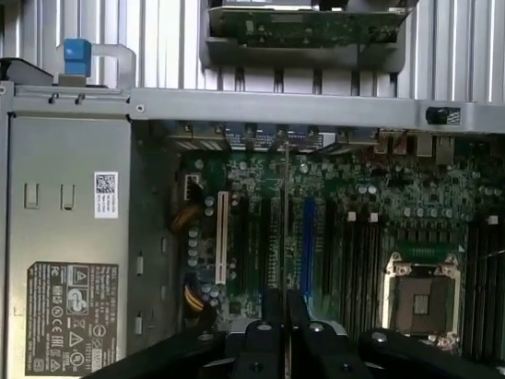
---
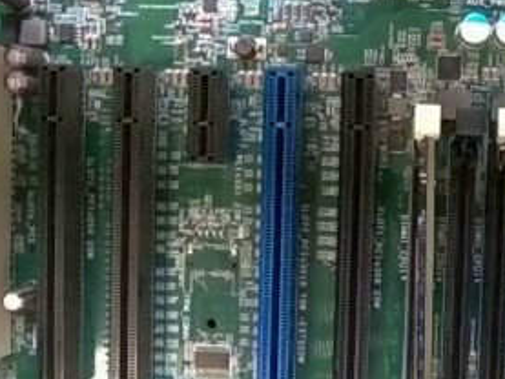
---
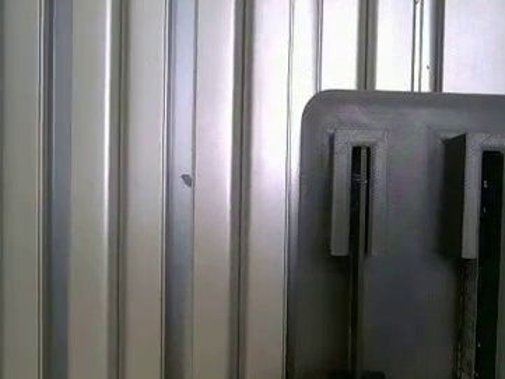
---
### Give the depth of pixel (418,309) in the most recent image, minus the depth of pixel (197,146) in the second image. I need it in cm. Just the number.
-2.7

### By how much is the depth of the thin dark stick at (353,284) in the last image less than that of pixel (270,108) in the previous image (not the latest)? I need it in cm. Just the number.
2.6

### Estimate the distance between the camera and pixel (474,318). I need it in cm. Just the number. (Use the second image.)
18.7

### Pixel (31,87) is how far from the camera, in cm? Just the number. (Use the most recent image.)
18.9

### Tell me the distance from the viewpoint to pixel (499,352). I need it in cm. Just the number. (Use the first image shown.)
35.5

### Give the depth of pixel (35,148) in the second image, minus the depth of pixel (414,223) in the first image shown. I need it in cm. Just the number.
-14.0

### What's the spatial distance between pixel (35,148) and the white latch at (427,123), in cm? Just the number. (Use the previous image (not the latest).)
10.9

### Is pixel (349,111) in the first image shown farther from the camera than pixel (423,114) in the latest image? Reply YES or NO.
YES

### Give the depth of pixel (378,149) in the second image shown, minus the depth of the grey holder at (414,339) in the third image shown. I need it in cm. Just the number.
2.7

